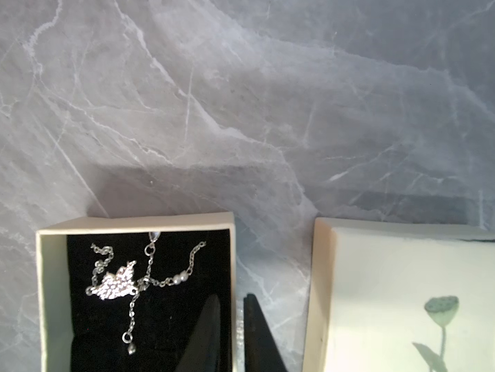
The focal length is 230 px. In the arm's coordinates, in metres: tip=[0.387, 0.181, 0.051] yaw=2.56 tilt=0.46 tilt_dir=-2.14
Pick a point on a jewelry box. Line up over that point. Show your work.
Jewelry box: at (90, 338)
Spot straight below the gripper: (232, 300)
Gap right in the picture ≈ -0.067 m
Gap up in the picture ≈ -0.022 m
Picture right, in the arm's axes = (cos(yaw), sin(yaw)) = (cos(2.56), sin(2.56)) = (-0.836, 0.549)
Picture up, in the arm's axes = (-sin(yaw), cos(yaw)) = (-0.549, -0.836)
Move = gap right · picture right + gap up · picture up = -0.067 · (-0.836, 0.549) + (-0.022) · (-0.549, -0.836) = (0.068, -0.018) m
Target = tip + move = (0.387, 0.181) + (0.068, -0.018) = (0.455, 0.163) m
Distance to move = √(0.068² + (-0.018)²) = 0.070 m
Lined up before moving (within 0.02 m)? 0.070 ≥ 0.02, so no
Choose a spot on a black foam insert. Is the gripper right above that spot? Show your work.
Black foam insert: at (168, 308)
Spot straight below the gripper: (232, 300)
Gap right in the picture ≈ -0.031 m
Gap up in the picture ≈ -0.008 m
Picture right, in the arm's axes = (cos(yaw), sin(yaw)) = (cos(2.56), sin(2.56)) = (-0.836, 0.549)
Picture up, in the arm's axes = (-sin(yaw), cos(yaw)) = (-0.549, -0.836)
Move = gap right · picture right + gap up · picture up = -0.031 · (-0.836, 0.549) + (-0.008) · (-0.549, -0.836) = (0.030, -0.010) m
Target = tip + move = (0.387, 0.181) + (0.030, -0.010) = (0.417, 0.171) m
Distance to move = √(0.030² + (-0.010)²) = 0.032 m
Lined up (within 0.02 m)? 0.032 ≥ 0.02, so no
